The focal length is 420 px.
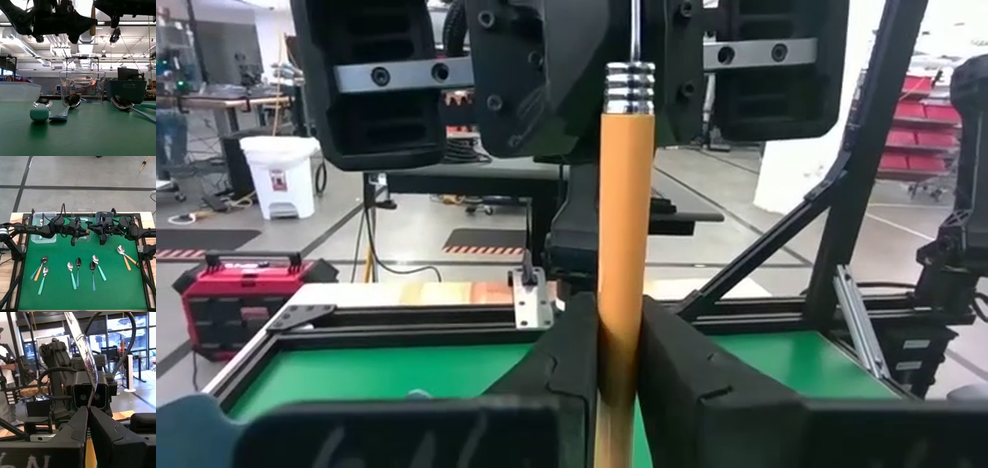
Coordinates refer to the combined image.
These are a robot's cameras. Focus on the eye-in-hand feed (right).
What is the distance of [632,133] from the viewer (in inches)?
3.11

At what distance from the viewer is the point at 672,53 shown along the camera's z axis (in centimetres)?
12.9

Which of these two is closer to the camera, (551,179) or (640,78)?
(640,78)

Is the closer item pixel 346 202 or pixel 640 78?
pixel 640 78

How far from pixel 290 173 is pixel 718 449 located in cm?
395.9

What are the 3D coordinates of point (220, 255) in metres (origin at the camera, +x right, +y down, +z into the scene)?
(-1.459, 0.071, 1.709)

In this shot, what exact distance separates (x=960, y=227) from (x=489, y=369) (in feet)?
2.375

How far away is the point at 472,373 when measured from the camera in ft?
1.567

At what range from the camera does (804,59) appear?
0.151 meters

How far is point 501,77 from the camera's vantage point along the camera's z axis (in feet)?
0.417

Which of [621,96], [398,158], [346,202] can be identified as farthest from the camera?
[346,202]

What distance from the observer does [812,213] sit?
556 mm

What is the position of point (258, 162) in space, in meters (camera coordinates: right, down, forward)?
(-2.412, -0.569, 3.163)

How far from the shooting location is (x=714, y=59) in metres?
0.148

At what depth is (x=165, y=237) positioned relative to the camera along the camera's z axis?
9.446 ft

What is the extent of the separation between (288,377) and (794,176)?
170.33 inches

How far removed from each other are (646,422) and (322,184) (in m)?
4.667
